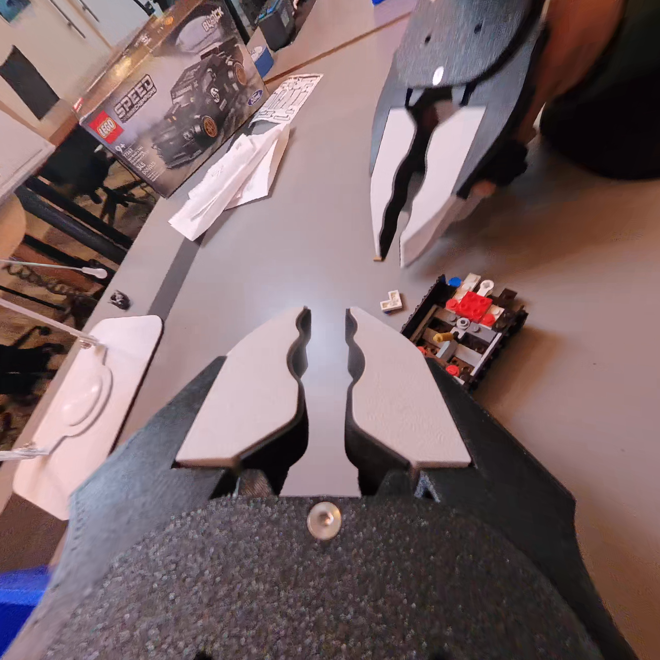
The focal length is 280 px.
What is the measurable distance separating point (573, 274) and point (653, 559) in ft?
0.493

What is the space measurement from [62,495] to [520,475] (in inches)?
16.49

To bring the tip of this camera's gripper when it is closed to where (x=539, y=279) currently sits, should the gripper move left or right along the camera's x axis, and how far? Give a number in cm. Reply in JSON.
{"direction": "right", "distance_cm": 14.4}

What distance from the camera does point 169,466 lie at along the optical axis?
0.061m

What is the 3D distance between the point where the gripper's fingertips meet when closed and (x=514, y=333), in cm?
12.5

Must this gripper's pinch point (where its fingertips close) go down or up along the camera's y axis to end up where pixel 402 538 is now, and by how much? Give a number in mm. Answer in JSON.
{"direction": "down", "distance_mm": 45}

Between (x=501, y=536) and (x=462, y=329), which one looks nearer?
(x=501, y=536)

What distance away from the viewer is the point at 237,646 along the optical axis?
0.036m

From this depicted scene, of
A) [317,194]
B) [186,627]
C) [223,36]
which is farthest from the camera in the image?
[223,36]

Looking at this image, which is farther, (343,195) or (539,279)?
(343,195)

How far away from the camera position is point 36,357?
1758mm

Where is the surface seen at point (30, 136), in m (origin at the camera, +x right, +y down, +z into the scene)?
(-0.274, -0.177, 0.254)

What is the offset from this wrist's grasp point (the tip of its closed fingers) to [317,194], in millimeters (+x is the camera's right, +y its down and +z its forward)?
(-13, -152, 185)

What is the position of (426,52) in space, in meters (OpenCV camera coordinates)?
(0.054, -0.156, 0.156)

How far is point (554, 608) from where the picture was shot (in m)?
0.040

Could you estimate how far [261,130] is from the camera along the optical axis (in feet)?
1.511

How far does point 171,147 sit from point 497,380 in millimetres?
574

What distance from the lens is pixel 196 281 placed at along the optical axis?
1.177 feet

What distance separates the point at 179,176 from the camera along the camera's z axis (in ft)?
1.625

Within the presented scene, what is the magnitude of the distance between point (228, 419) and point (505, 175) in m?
0.199

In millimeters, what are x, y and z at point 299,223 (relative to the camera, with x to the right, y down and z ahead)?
(-36, -122, 320)

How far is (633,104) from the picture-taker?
0.188 metres

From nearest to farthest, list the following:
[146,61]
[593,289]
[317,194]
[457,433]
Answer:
[457,433], [593,289], [317,194], [146,61]

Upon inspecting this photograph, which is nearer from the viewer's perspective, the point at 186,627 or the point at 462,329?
the point at 186,627

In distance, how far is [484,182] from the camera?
167 millimetres

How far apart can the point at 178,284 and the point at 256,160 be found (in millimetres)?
204

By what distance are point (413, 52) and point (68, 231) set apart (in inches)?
21.77
